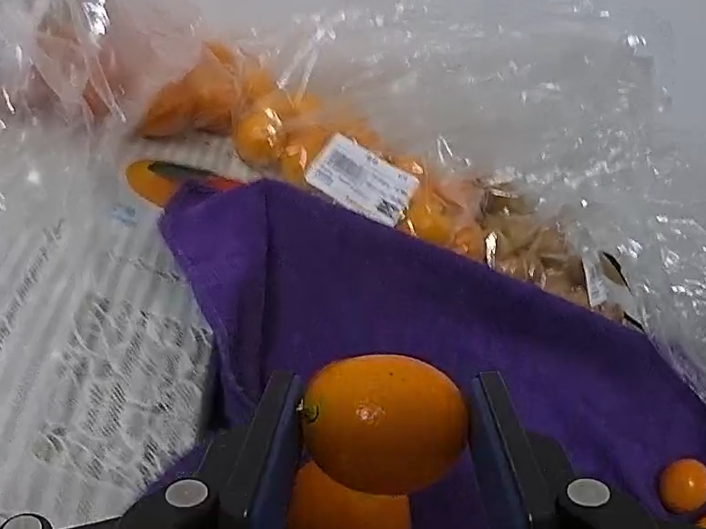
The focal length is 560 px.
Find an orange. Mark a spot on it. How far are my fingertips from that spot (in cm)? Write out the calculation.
Where the fingertips would meet: pixel (385, 390), depth ≈ 13.1 cm
Orange: pixel (386, 424), depth ≈ 10.8 cm
Ahead = object depth - fingertip depth = 10.8 - 13.1 = -2.3 cm
Right of the fingertips ≈ 0.0 cm
Down from the fingertips ≈ 0.1 cm
Distance = √(ahead² + right² + down²) = √((-2.3)² + 0.0² + 0.1²) = 2.3 cm
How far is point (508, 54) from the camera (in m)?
0.362
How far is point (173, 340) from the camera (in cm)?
20.1
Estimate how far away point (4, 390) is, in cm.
14.5
